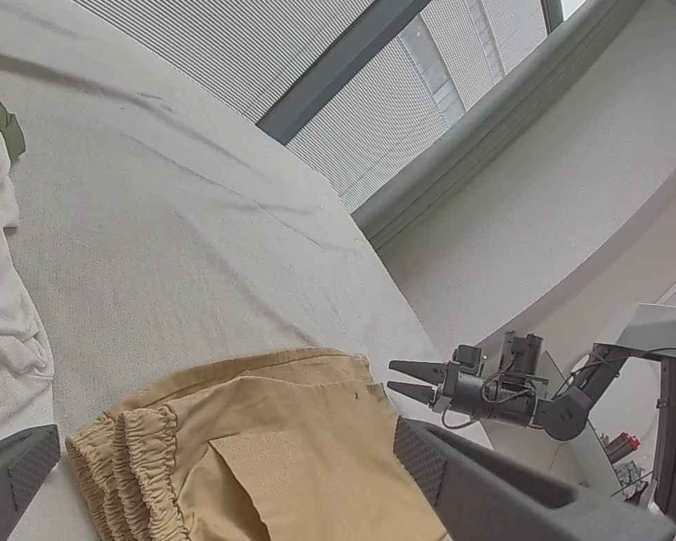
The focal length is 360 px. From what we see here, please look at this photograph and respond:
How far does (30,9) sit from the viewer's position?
0.388 m

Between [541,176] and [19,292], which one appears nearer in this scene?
[19,292]

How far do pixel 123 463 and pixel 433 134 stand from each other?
1.988 meters

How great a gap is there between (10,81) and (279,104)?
1.249 metres

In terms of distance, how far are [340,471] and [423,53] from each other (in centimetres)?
161.5

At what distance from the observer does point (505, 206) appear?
2.041 metres

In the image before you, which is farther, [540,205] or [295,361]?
[540,205]

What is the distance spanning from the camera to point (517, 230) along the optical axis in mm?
1994

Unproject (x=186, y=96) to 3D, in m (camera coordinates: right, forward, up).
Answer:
(-0.361, 0.792, 0.446)

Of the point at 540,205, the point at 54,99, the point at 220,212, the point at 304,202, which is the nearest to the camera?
the point at 54,99

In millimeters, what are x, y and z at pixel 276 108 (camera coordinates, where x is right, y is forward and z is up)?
(-230, 1413, 674)

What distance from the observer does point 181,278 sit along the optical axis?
0.348 meters

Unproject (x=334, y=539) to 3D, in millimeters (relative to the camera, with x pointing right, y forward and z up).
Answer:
(10, 249, -206)

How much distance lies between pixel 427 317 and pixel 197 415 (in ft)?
6.575

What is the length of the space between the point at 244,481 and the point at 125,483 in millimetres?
81

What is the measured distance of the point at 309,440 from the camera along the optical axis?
326 millimetres

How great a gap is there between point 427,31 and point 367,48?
308 mm

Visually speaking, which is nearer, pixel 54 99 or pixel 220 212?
pixel 54 99

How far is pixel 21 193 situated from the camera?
216 mm

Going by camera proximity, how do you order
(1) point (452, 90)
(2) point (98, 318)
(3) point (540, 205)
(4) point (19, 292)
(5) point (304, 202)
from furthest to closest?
(3) point (540, 205) > (1) point (452, 90) > (5) point (304, 202) > (2) point (98, 318) > (4) point (19, 292)

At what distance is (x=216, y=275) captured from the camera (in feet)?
1.332

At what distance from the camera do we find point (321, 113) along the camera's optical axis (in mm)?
1441

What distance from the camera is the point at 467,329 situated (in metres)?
2.018
